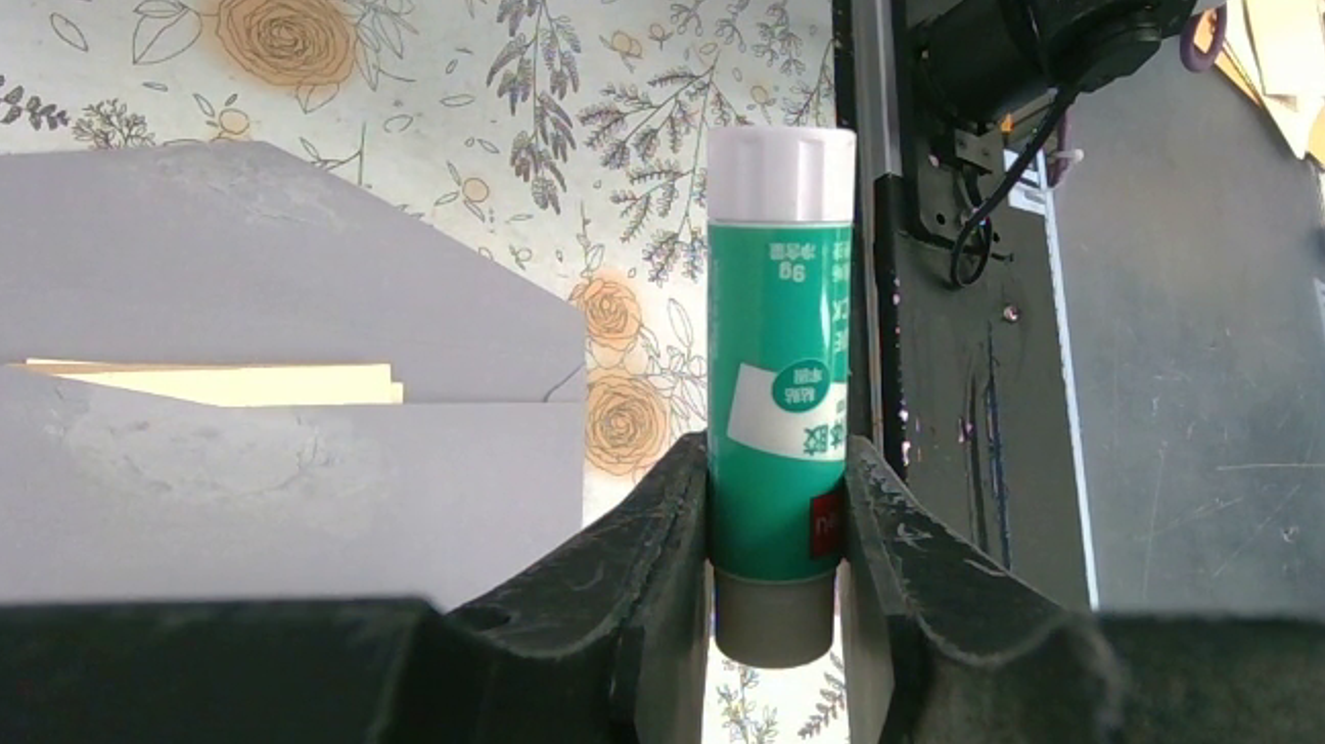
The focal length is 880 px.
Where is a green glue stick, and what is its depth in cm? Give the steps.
Location: (778, 356)
Opposite edges: (780, 127), (780, 667)
Size in pixels = 667 - 127 = 540 px
True size ≈ 7.2 cm
Distance from the camera = focal length * true size / size in pixels = 880 * 7.2 / 540 = 11.7 cm
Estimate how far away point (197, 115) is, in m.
0.269
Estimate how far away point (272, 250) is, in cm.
27.0
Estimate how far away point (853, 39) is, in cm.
45.7
